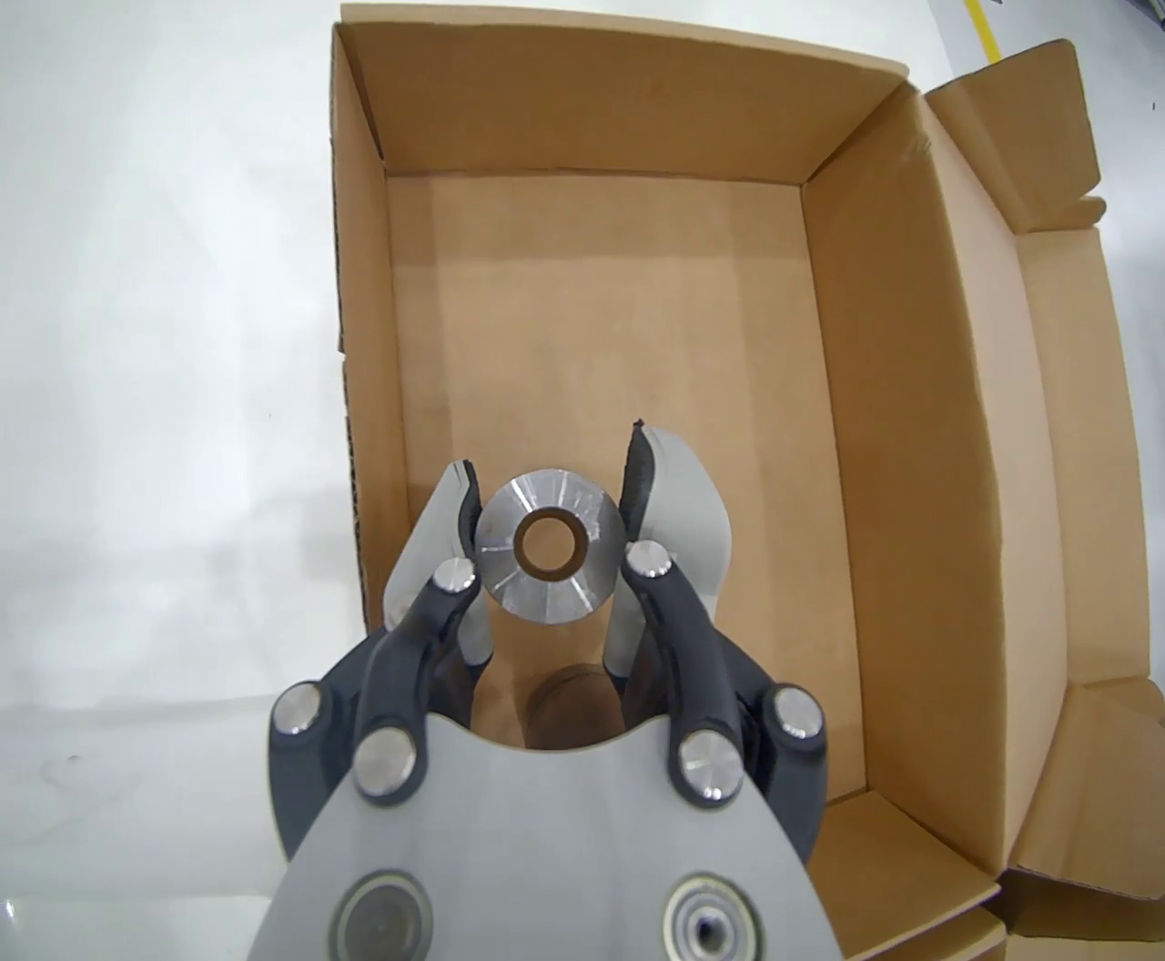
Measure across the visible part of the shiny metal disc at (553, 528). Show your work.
True size ≈ 3.9 cm
Edges: (529, 620), (568, 471)
Apparent size = √((568 - 529)² + (620 - 471)²) = 154 px
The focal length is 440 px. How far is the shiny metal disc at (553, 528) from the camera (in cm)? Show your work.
Distance from the camera = focal length × true size / apparent size = 440 × 3.9 / 154 = 11.1 cm
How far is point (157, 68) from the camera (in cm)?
17.2
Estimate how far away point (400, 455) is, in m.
0.17
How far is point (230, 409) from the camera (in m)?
0.17
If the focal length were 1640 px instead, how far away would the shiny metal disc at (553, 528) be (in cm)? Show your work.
Distance from the camera = focal length × true size / apparent size = 1640 × 3.9 / 154 = 41.5 cm
